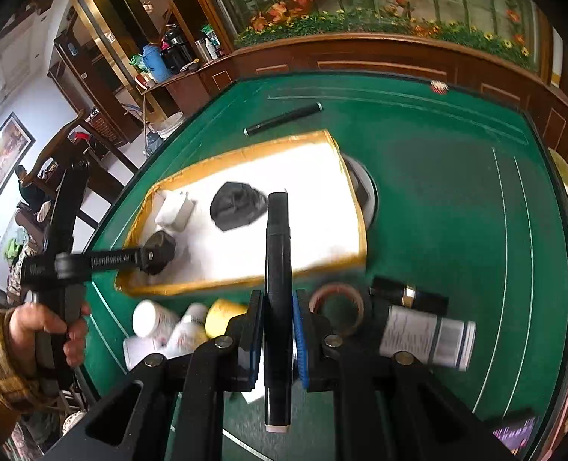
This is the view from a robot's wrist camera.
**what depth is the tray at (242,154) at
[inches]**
Somewhere near 12.1in.

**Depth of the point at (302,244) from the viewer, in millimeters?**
It's 232mm away.

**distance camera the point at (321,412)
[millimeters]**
Somewhere near 146mm.

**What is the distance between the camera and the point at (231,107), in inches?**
The depth is 19.6in.

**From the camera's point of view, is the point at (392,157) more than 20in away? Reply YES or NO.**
NO

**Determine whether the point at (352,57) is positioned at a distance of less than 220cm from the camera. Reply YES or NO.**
YES

